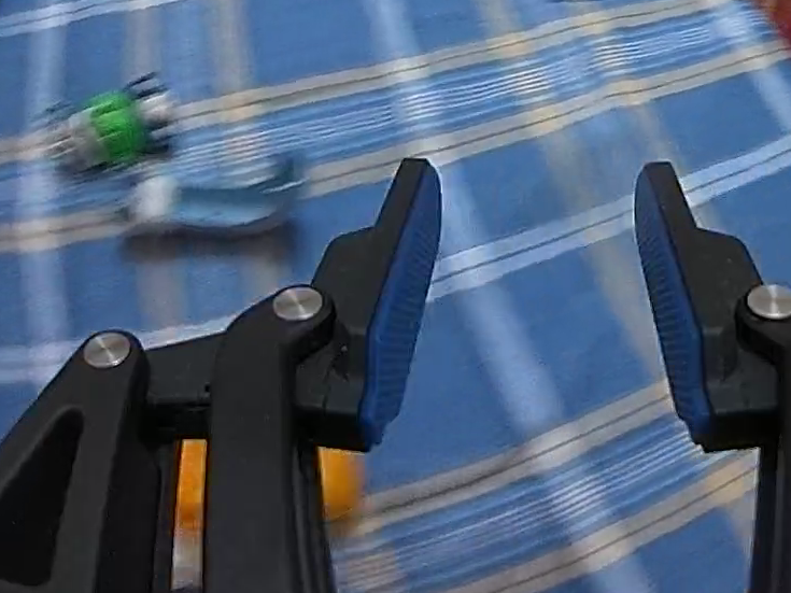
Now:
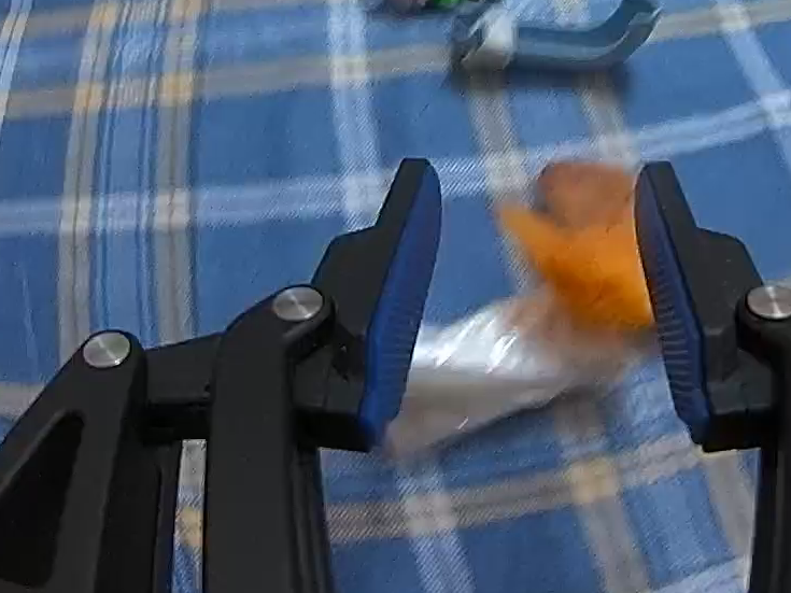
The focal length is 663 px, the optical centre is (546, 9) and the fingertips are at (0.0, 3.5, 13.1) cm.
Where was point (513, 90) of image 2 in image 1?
[189, 256]
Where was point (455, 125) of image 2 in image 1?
[131, 295]
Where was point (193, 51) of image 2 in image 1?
out of view
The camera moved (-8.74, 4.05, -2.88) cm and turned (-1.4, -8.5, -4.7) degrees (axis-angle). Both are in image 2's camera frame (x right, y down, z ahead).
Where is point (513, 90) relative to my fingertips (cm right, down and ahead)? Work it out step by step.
In image 1: (189, 256)
Lens distortion: too large to triangulate
Depth by eye ≈ 23.3 cm
Right of the camera = (x - centre x) * depth / focal length = (513 - 546) * 23.3 / 663 = -1.2 cm
Down from the camera = (y - centre y) * depth / focal length = (90 - 9) * 23.3 / 663 = 2.8 cm
From the fingertips = (right, down, depth) - fingertips = (-1.2, 2.8, 23.3) - (0.0, 3.5, 13.1) = (-1.2, -0.7, 10.2) cm
Between the fingers? no
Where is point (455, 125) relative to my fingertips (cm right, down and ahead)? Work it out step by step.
In image 1: (131, 295)
Lens distortion: too large to triangulate
Depth by eye ≈ 22.1 cm
Right of the camera = (x - centre x) * depth / focal length = (455 - 546) * 22.1 / 663 = -3.0 cm
Down from the camera = (y - centre y) * depth / focal length = (125 - 9) * 22.1 / 663 = 3.9 cm
From the fingertips = (right, down, depth) - fingertips = (-3.0, 3.9, 22.1) - (0.0, 3.5, 13.1) = (-3.0, 0.4, 9.0) cm
Between the fingers? no
